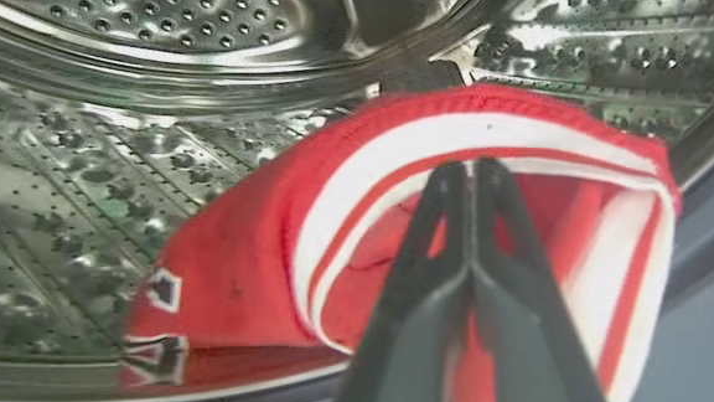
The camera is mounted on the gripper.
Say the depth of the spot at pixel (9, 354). It's roughly 202 mm from the lens.
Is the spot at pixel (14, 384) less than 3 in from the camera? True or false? false
